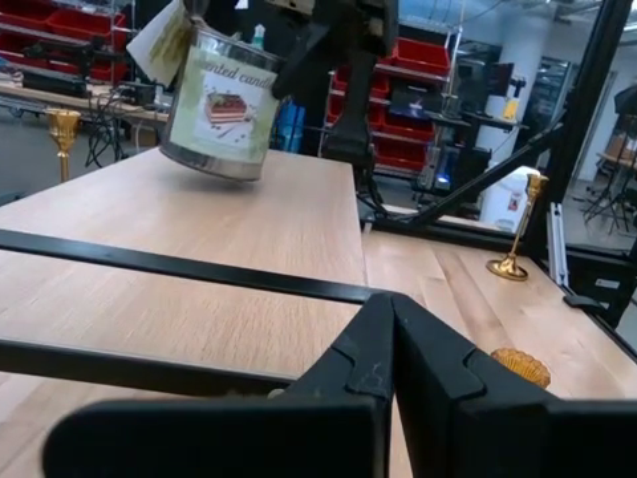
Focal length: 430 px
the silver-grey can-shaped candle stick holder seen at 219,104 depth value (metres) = 0.296
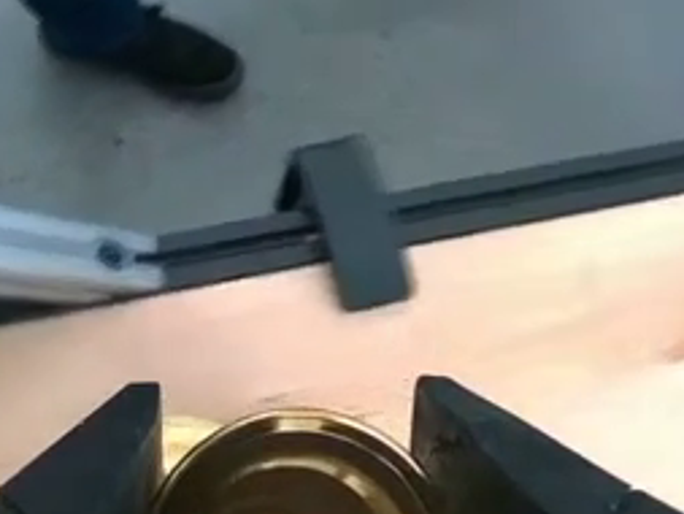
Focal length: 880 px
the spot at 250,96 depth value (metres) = 1.243
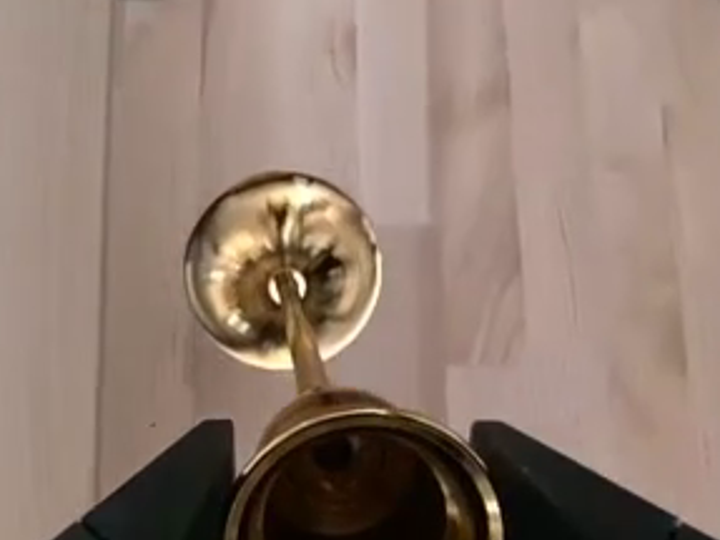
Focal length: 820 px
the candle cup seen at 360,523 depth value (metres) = 0.103
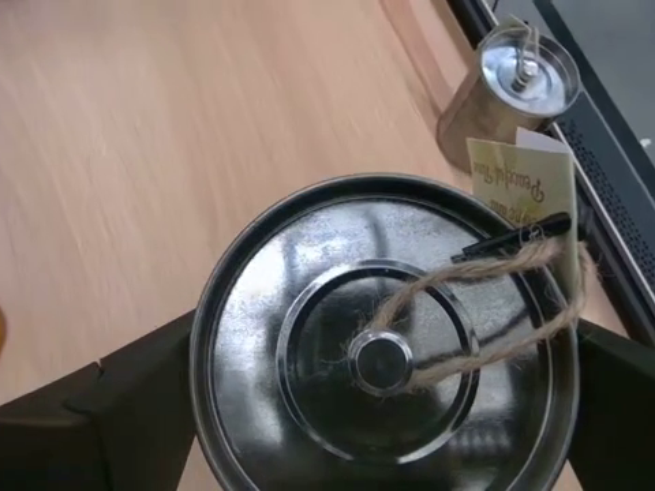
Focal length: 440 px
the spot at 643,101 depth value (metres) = 1.520
